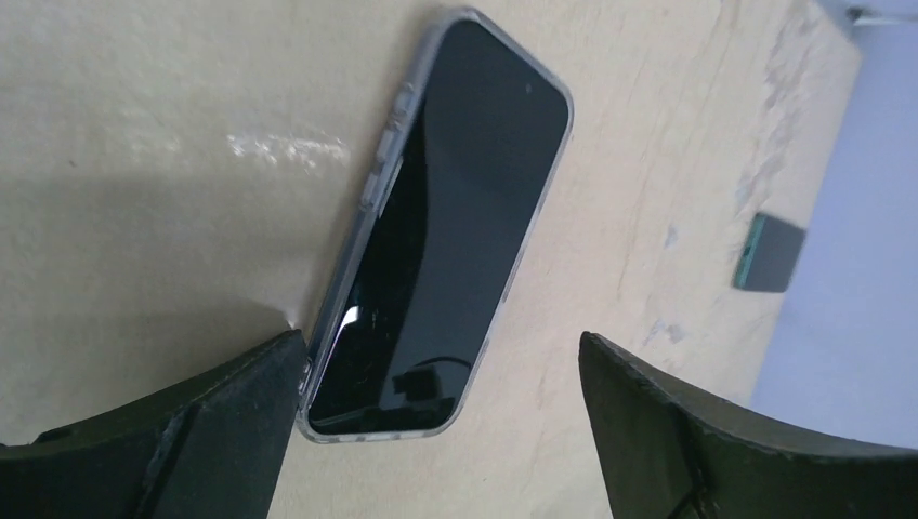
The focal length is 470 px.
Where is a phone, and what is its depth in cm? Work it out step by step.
Pixel: (476, 132)
Endpoints: (356, 440), (511, 39)
Apparent size = sqrt((511 - 356)**2 + (440 - 39)**2) = 430 px
Real size ~ 15.4 cm
Depth = focal length * real size / apparent size = 470 * 15.4 / 430 = 16.8 cm
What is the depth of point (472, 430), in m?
0.224
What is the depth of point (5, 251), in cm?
9.8
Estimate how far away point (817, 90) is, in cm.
41.4
